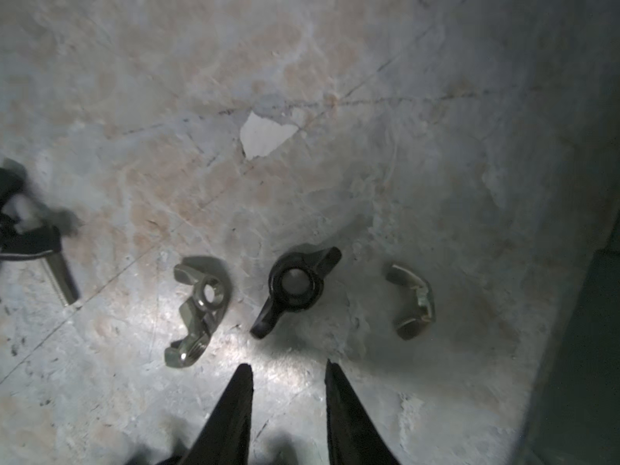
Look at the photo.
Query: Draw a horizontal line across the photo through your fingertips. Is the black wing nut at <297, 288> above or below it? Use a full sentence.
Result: The black wing nut at <297, 288> appears above the fingertips in the photo.
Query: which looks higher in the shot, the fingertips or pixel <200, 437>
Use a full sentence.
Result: The fingertips are higher in the shot.
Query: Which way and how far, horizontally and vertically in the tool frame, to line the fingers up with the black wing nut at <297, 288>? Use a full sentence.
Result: The alignment correction needed for the black wing nut at <297, 288> in the gripper frame is 0.6cm right and 2.3cm up.
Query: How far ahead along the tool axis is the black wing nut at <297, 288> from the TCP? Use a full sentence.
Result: Depth-wise, along the approach, the black wing nut at <297, 288> lies in front of the fingers by 2.0cm.
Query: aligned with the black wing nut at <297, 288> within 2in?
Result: Yes
